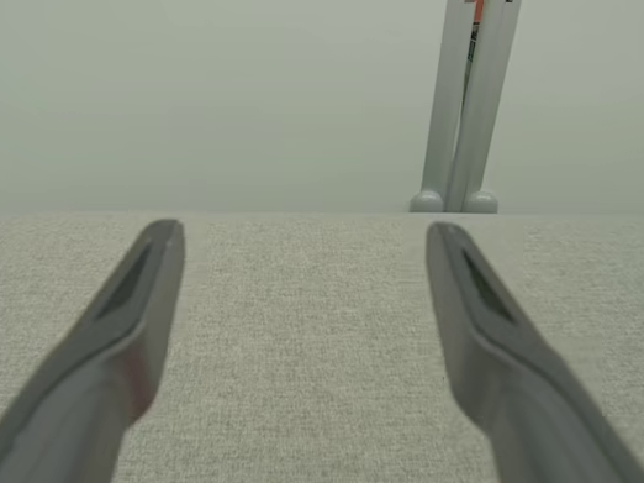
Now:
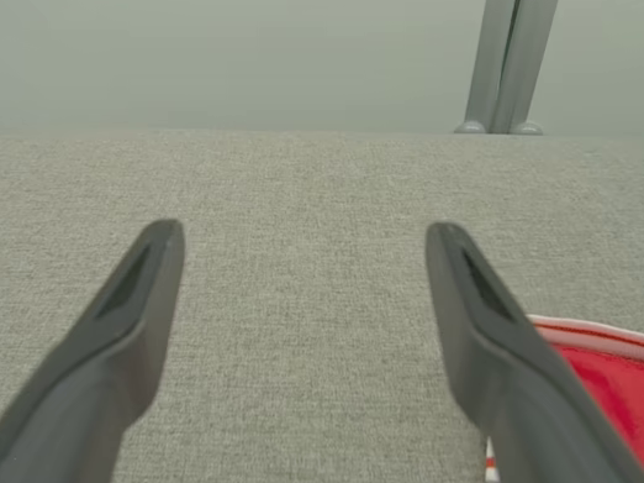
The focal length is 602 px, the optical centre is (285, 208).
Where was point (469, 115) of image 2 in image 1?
[425, 185]
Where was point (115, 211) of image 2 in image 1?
[59, 309]
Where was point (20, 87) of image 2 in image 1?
out of view
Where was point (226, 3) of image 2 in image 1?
[184, 79]
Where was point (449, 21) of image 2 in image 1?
[401, 96]
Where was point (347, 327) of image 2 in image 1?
[289, 436]
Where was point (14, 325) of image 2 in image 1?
out of view
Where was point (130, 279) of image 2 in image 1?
on the gripper
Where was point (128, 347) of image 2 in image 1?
on the gripper
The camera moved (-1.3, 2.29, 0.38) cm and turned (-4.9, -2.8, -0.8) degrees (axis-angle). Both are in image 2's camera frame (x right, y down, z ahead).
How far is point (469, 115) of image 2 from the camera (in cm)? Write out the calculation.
In image 1: (425, 185)
Lens distortion: small
Corrected for the turn = (425, 185) rotated by (4.9, 2.8, 0.8) degrees = (458, 135)
Shift in y = 135 - 115 = 20 px
Pixels from centre = 135 - 208 = -73 px
Depth = (focal length * move down - pixels from centre * move ahead) / shift = (602 * 2.29 - (-73) * 0.38) / 20 = (1378.58 - (-27.74)) / 20 = 1406.32 / 20 = 70.3 cm
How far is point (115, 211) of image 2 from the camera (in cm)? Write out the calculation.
In image 1: (59, 309)
Lens distortion: small
Corrected for the turn = (59, 309) rotated by (4.9, 2.8, 0.8) degrees = (93, 253)
Shift in y = 253 - 211 = 42 px
Pixels from centre = 253 - 208 = 45 px
Depth = (focal length * move down - pixels from centre * move ahead) / shift = (602 * 2.29 - 45 * 0.38) / 42 = (1378.58 - 17.1) / 42 = 1361.48 / 42 = 32.4 cm
